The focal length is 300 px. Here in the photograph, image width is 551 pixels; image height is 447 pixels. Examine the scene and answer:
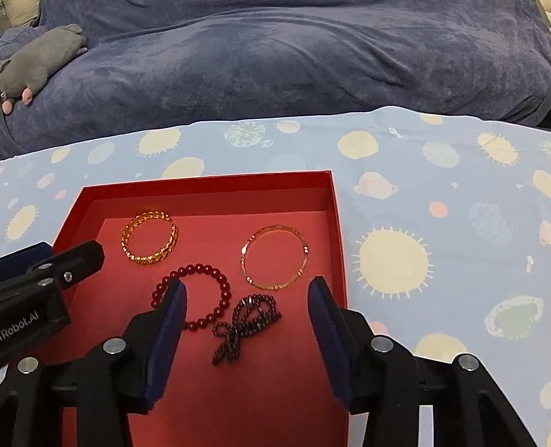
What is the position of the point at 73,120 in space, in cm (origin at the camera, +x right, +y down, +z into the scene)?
(-61.9, -32.0, 75.7)

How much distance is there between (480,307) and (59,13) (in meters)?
1.768

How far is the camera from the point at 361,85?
70.9cm

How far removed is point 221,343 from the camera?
0.209 m

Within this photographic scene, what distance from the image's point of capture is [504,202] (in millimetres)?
257

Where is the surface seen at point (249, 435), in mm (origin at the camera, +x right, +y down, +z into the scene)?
(-14, 140, 166)

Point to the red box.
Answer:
[333, 226]

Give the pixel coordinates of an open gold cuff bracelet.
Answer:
[150, 244]

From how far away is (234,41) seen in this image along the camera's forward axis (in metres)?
0.711

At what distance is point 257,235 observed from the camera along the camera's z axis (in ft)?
0.868

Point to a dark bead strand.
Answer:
(245, 326)

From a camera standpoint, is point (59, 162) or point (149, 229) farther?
point (59, 162)

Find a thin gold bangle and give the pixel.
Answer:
[275, 257]

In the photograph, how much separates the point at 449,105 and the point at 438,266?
2.282 feet

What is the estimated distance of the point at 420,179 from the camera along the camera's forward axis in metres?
0.289

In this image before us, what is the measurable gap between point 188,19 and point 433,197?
1086 mm

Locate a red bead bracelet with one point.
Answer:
(196, 299)

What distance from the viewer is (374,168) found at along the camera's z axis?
11.93 inches

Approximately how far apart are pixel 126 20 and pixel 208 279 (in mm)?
1282

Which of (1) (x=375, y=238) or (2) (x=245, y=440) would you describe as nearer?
(2) (x=245, y=440)

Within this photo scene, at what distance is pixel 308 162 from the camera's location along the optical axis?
1.048 ft

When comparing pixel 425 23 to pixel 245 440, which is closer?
pixel 245 440
